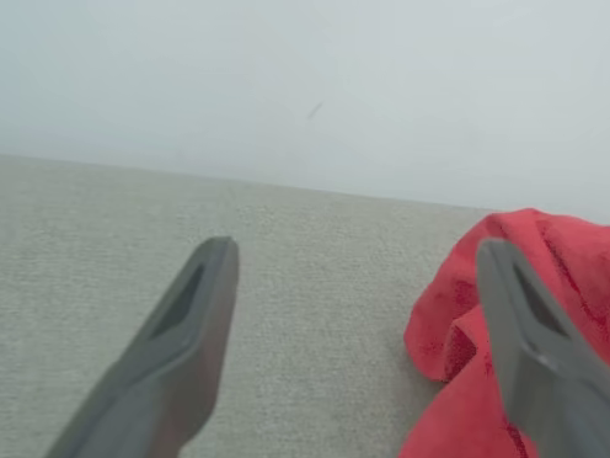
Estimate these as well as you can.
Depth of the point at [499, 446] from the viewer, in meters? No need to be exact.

0.21

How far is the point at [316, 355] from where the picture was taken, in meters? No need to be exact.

0.26

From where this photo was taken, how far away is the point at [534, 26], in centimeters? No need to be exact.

58

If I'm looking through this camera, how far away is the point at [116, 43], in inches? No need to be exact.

20

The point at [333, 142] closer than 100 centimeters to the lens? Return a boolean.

True

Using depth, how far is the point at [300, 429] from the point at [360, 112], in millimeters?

412

